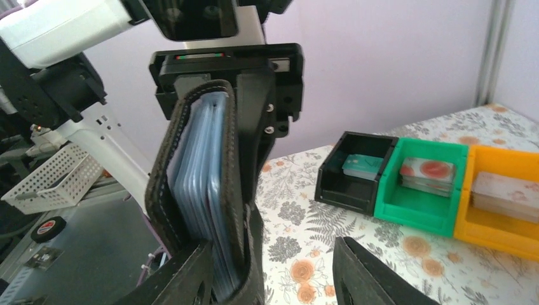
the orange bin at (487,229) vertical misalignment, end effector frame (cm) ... down by 20
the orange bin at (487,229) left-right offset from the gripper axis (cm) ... right by 31
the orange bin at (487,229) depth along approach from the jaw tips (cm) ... 25
